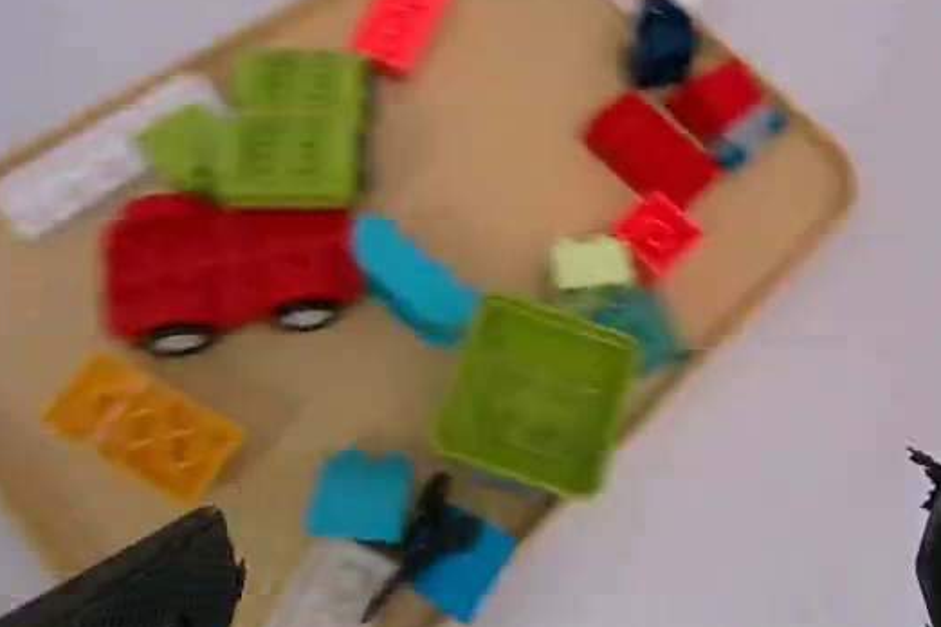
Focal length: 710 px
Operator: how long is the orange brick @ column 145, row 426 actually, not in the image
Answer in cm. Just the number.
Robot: 6.4
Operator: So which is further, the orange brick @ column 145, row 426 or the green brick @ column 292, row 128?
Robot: green brick
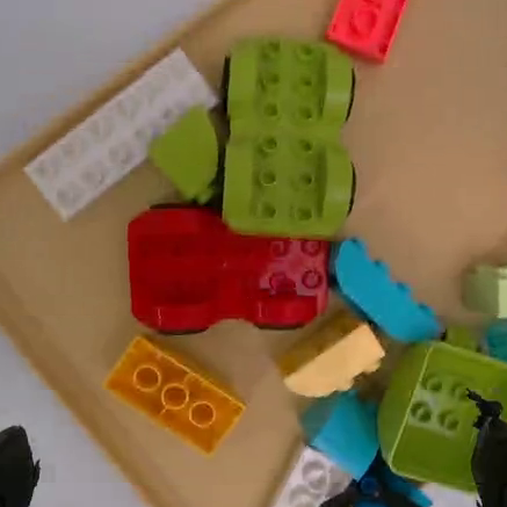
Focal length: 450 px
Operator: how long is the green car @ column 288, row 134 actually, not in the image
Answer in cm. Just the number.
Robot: 9.3
